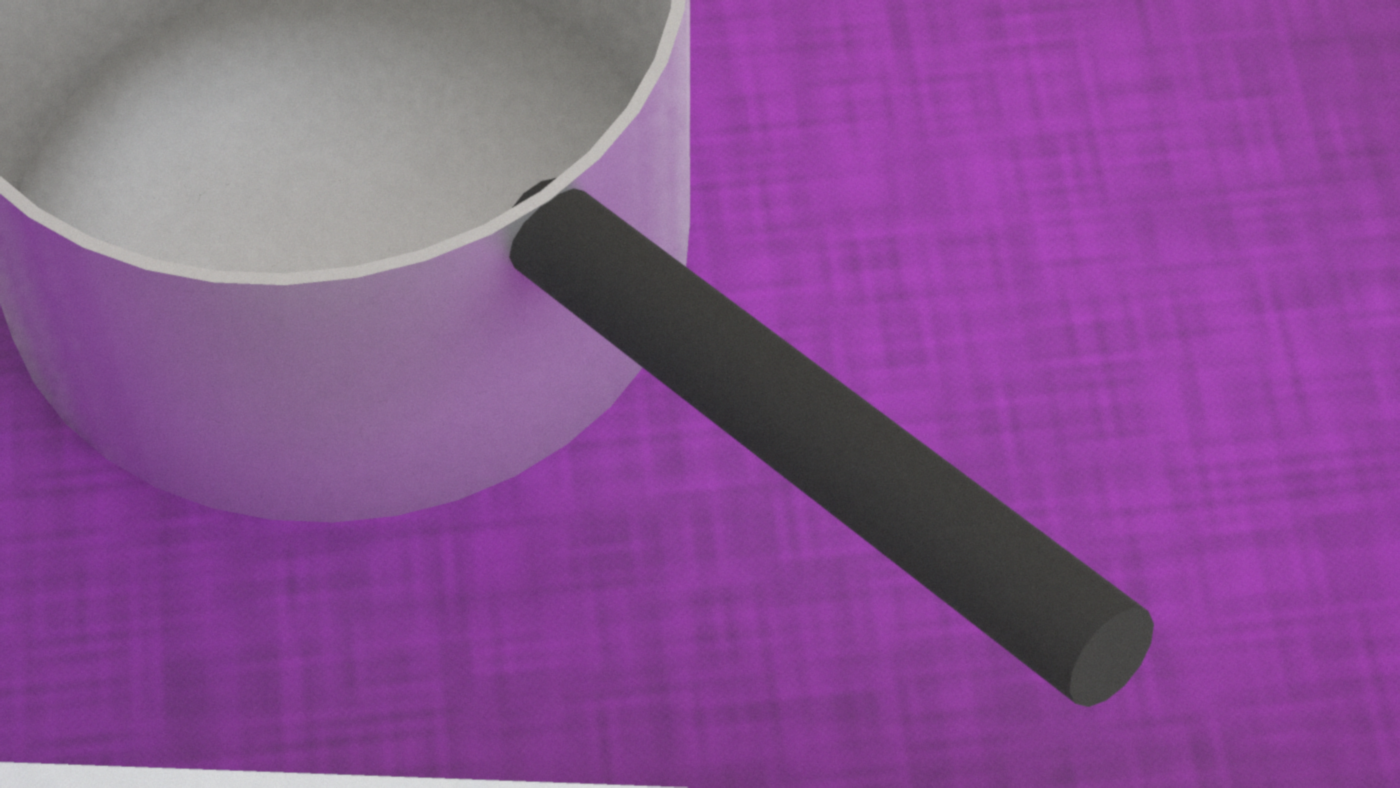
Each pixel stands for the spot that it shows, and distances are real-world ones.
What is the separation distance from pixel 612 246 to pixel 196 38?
0.651 ft

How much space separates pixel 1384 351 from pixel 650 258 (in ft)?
0.652

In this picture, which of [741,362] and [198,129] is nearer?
[741,362]

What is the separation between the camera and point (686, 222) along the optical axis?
0.901 m

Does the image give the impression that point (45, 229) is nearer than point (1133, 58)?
Yes

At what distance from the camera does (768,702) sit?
84.4cm

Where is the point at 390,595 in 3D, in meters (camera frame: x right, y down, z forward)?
(-0.069, 0.045, 0.862)

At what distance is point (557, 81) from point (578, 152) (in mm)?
23

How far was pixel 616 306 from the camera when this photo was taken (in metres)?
0.786

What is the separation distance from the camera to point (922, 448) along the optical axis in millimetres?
746

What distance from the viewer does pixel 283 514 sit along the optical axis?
0.872 m

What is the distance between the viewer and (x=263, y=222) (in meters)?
0.917

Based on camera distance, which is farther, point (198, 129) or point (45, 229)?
point (198, 129)

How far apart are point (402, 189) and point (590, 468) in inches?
3.58

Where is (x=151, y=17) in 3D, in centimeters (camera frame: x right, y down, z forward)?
(-13.5, -9.3, 95.0)

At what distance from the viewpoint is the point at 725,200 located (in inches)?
36.32

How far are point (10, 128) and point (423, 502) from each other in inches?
5.49

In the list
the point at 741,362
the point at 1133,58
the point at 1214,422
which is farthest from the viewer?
the point at 1133,58

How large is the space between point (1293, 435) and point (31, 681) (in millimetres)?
290

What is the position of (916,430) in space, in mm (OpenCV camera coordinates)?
(50, 8, 884)

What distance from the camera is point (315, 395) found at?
2.721ft

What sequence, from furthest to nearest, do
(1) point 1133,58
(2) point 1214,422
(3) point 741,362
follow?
(1) point 1133,58, (2) point 1214,422, (3) point 741,362

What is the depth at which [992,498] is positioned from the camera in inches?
28.98
